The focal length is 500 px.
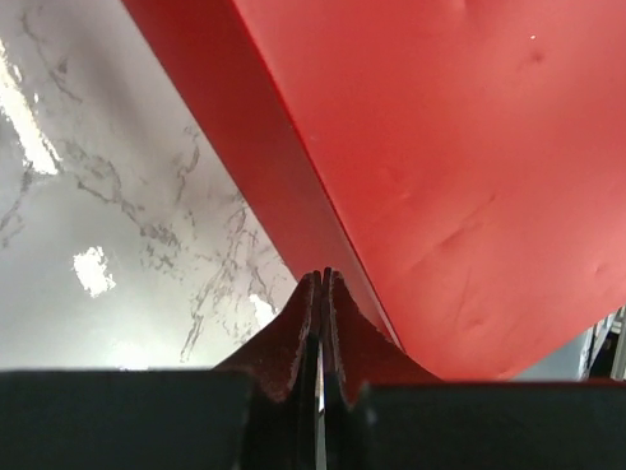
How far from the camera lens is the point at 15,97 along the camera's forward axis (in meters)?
0.126

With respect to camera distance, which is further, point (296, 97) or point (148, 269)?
point (148, 269)

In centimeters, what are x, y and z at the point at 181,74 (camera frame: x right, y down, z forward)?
(-3.9, -4.7, 14.7)

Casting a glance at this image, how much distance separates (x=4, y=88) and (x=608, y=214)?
0.633ft

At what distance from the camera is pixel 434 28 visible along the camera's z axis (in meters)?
0.117

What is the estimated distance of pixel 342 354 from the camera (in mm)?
88

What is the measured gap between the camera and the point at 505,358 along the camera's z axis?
0.644 ft

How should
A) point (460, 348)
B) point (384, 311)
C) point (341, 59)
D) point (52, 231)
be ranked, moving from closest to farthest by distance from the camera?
point (341, 59) < point (52, 231) < point (384, 311) < point (460, 348)

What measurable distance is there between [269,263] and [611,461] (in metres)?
0.185

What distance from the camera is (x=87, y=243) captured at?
0.150 meters

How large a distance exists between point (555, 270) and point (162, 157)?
0.144 meters

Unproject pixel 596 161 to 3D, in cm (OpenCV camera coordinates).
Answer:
(9.3, -2.4, 16.0)

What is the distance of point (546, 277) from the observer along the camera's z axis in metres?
0.181

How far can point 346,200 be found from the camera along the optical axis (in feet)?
0.444

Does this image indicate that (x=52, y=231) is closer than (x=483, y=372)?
Yes

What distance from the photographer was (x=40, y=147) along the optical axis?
0.438 feet

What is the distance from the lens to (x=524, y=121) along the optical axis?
14.1cm

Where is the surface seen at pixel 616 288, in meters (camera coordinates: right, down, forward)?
(0.125, 0.022, 0.201)

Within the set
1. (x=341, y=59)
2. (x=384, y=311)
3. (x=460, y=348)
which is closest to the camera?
(x=341, y=59)

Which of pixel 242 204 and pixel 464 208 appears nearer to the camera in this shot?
pixel 464 208

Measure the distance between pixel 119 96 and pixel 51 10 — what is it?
0.027 m

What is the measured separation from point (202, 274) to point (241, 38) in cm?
10.0

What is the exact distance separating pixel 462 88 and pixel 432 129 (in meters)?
0.013
